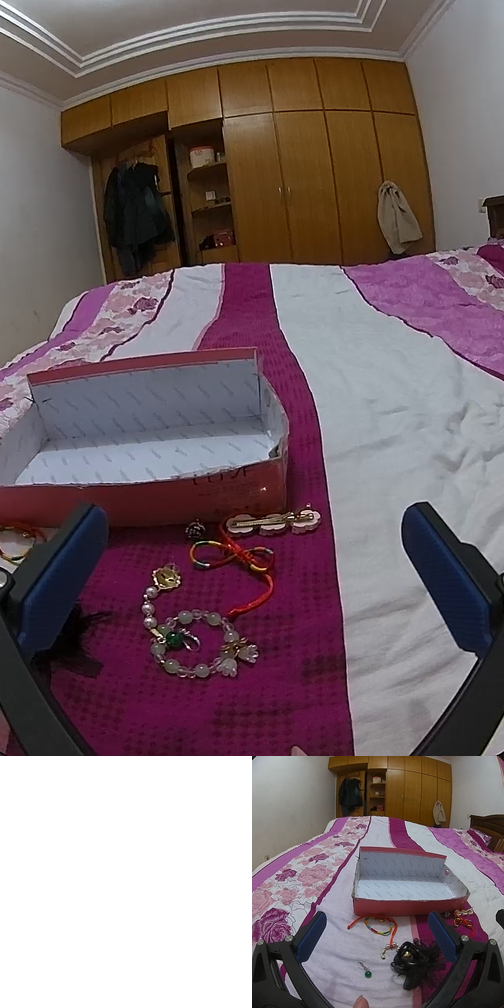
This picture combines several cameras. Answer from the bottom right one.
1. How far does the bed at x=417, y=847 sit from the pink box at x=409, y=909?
54.2 cm.
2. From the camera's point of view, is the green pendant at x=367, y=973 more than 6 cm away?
Yep.
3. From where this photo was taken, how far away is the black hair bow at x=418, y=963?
12.1 cm.
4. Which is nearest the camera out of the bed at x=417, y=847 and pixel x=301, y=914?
Pixel x=301, y=914.
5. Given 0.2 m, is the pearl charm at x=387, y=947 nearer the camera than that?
Yep.
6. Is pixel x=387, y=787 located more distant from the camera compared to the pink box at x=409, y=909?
Yep.
